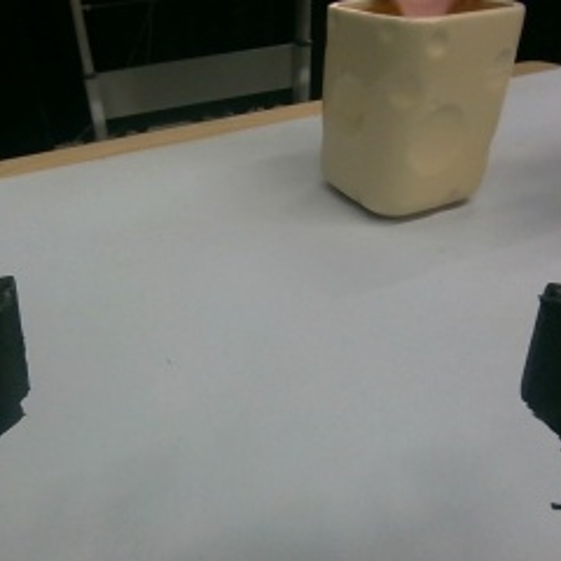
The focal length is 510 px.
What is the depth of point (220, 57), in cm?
171.4
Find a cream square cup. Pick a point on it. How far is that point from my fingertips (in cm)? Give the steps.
Where the fingertips would meet: at (269, 315), depth: about 11.4 cm
Cream square cup: at (417, 71), depth: about 25.1 cm
Ahead = object depth - fingertip depth = 25.1 - 11.4 = 13.7 cm
Right of the fingertips: about 8.5 cm
Down from the fingertips: about -11.2 cm
Distance = sqrt(ahead^2 + right^2 + down^2) = sqrt(13.7^2 + 8.5^2 + (-11.2)^2) = 19.6 cm
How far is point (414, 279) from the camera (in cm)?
25.9
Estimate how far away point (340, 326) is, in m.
0.23
